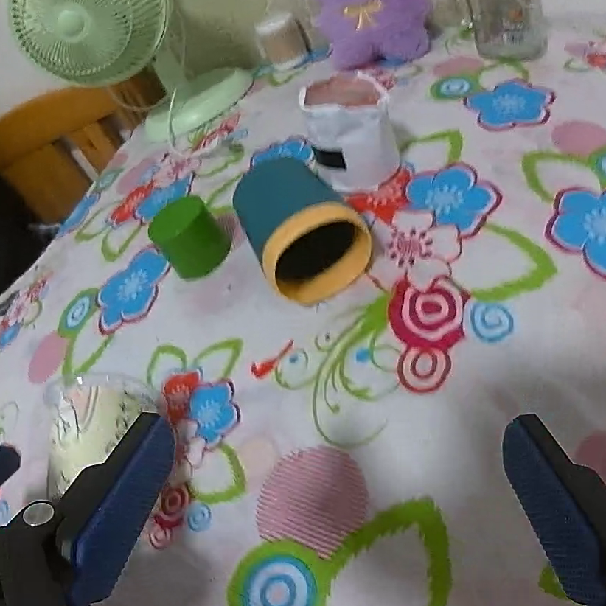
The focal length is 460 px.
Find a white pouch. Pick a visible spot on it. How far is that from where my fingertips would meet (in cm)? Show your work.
Where the fingertips would meet: at (341, 420), depth ~ 12.9 cm
White pouch: at (355, 149), depth ~ 31.1 cm
Ahead = object depth - fingertip depth = 31.1 - 12.9 = 18.2 cm
Right of the fingertips ~ 1.1 cm
Down from the fingertips ~ -14.0 cm
Straight-line distance = sqrt(ahead**2 + right**2 + down**2) = sqrt(18.2**2 + 1.1**2 + (-14.0)**2) = 23.0 cm
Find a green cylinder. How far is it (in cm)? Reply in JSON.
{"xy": [183, 228], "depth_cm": 30.8}
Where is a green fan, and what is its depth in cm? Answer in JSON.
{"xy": [89, 2], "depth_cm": 36.1}
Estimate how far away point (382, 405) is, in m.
0.228
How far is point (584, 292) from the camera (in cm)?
22.7
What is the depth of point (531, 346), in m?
0.219
